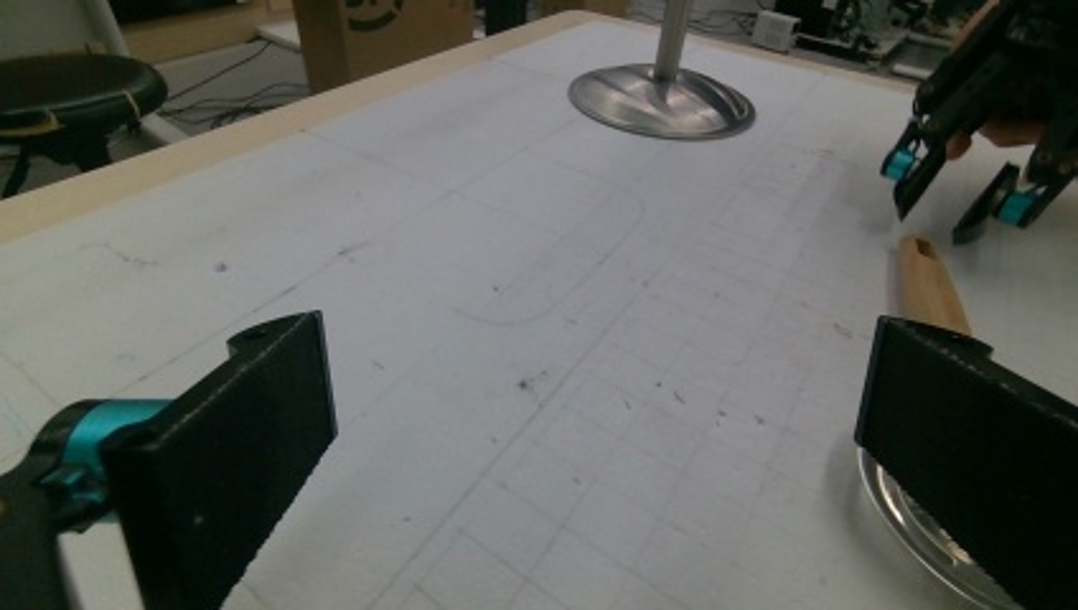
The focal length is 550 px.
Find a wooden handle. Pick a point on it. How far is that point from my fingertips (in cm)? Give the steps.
Where the fingertips would meet: at (586, 341), depth ≈ 11.4 cm
Wooden handle: at (926, 285), depth ≈ 24.7 cm
Forward = object depth - fingertip depth = 24.7 - 11.4 = 13.3 cm
Right of the fingertips ≈ 16.5 cm
Down from the fingertips ≈ -1.6 cm
Total distance = √(forward² + right² + down²) = √(13.3² + 16.5² + (-1.6)²) = 21.3 cm
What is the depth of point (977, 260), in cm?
29.6
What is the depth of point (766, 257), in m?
0.285
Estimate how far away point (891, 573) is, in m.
0.164
